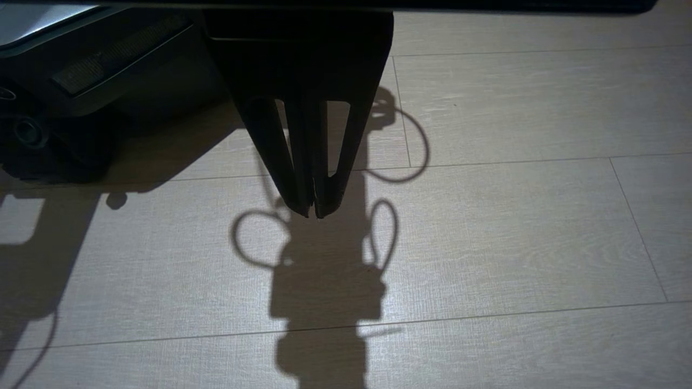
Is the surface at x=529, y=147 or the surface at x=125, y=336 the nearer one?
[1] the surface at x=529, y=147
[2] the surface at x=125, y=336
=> [2] the surface at x=125, y=336
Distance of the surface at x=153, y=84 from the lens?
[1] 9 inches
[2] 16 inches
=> [2] 16 inches
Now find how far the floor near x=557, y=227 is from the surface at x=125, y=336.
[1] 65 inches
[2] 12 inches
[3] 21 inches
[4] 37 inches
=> [3] 21 inches
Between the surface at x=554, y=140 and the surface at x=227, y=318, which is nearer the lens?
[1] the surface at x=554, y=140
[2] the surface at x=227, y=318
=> [2] the surface at x=227, y=318
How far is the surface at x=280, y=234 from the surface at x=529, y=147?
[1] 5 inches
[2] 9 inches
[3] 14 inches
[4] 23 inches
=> [3] 14 inches
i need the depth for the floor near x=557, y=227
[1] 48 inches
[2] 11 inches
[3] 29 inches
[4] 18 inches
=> [4] 18 inches
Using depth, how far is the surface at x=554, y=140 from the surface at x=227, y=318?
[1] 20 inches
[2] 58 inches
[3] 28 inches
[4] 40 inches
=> [1] 20 inches
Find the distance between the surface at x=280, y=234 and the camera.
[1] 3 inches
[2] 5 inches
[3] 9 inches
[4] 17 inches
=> [4] 17 inches
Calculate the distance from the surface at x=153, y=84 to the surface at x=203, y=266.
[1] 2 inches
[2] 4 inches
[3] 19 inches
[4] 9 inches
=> [4] 9 inches
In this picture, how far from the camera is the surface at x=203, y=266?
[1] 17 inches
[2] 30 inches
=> [1] 17 inches
